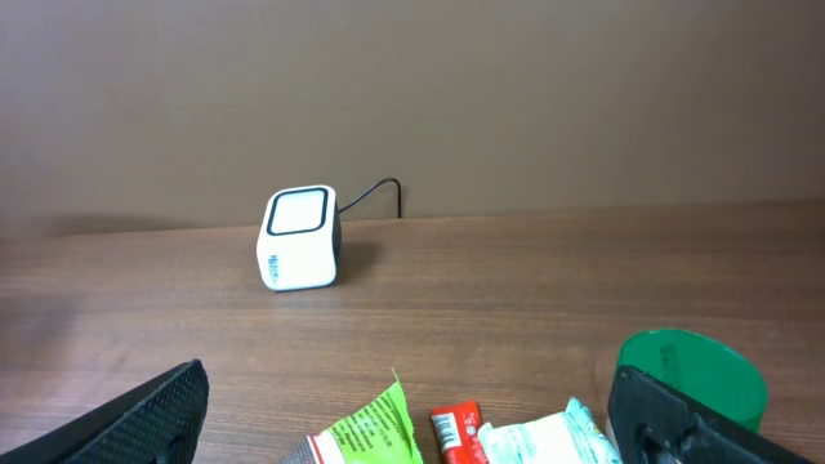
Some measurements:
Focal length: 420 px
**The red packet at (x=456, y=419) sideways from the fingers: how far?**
1.3 inches to the right.

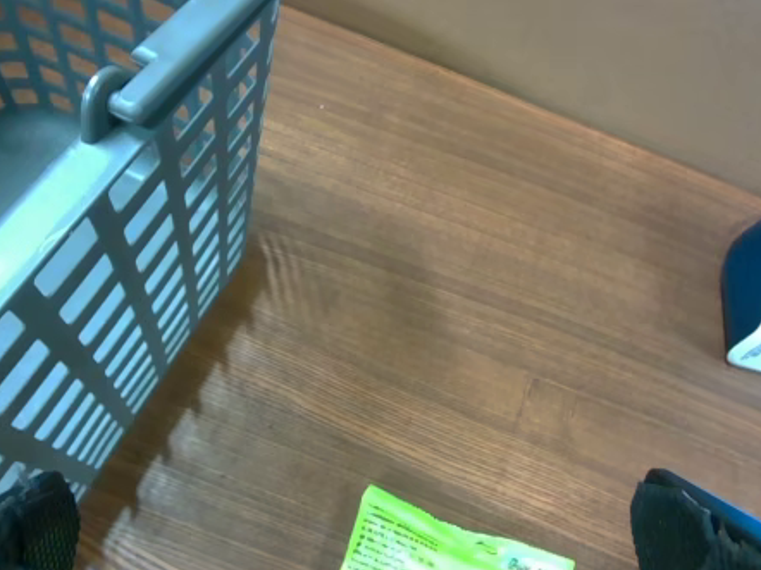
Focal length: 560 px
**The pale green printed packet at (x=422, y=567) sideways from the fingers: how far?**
1.6 inches to the right.

